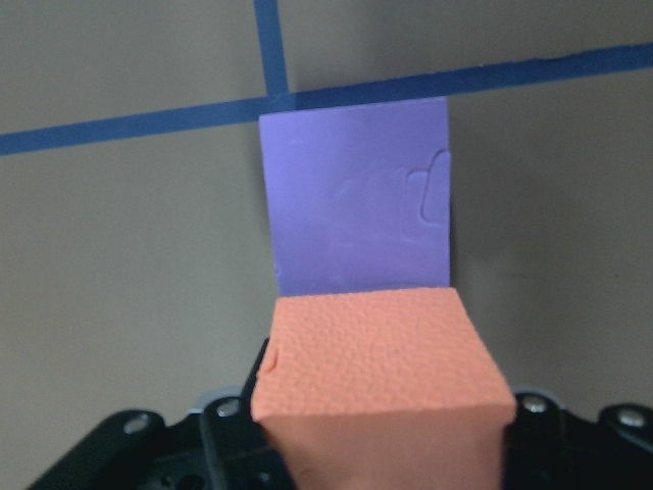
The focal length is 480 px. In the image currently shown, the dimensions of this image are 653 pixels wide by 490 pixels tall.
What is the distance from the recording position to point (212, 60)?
20.6cm

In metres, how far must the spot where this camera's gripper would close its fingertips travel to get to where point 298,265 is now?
0.039

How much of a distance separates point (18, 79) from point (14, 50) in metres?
0.012

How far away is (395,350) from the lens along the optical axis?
121 mm

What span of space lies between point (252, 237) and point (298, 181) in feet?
0.258

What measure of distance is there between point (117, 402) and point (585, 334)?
24.1 centimetres

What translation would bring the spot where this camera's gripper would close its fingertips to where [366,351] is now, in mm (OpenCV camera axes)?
(-3, -11, -39)

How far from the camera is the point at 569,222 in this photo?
20.5 centimetres

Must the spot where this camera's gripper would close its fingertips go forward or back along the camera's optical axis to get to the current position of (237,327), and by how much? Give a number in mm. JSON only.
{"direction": "forward", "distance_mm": 80}

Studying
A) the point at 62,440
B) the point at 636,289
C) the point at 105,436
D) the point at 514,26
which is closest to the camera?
the point at 105,436

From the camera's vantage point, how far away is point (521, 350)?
0.731 feet

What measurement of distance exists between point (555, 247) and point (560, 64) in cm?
7.5

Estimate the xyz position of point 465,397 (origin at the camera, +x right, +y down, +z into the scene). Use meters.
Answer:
(0.029, 0.034, 0.105)

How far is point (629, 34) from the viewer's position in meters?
0.183

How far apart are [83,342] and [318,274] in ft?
0.538

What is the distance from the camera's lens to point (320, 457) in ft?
0.346

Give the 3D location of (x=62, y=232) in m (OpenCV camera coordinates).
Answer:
(-0.136, -0.006, 0.238)

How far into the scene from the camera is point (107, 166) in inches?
8.88

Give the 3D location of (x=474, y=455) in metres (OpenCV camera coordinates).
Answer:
(0.024, 0.037, 0.084)

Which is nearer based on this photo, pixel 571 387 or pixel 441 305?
pixel 441 305

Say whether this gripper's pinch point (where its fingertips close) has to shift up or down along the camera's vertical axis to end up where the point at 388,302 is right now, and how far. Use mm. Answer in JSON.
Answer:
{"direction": "up", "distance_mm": 21}

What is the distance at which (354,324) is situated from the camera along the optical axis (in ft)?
0.432

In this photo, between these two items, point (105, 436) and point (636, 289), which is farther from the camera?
point (636, 289)

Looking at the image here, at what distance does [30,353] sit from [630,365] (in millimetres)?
305

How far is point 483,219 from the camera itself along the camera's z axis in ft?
0.686

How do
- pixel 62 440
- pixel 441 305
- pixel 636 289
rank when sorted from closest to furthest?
pixel 441 305 → pixel 636 289 → pixel 62 440

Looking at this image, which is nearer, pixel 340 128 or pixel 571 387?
pixel 340 128
